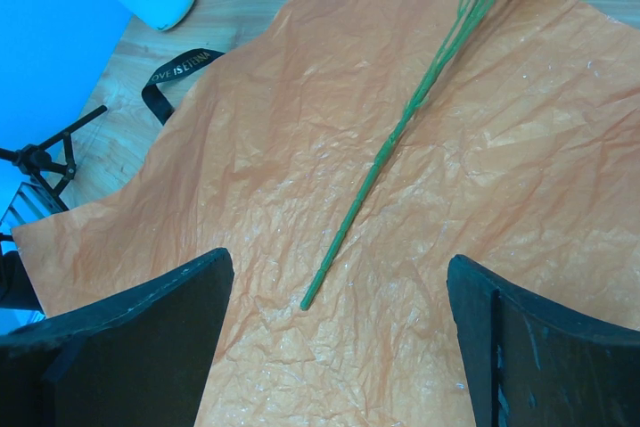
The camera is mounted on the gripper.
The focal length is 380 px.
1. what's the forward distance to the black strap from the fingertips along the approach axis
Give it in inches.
~13.7 inches.
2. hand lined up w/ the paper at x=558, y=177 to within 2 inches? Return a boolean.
False
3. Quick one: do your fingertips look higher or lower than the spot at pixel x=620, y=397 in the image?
Higher.
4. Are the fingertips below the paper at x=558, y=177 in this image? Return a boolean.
True.
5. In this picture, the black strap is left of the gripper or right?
Left.
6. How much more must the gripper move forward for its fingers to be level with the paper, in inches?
~3.0 inches.
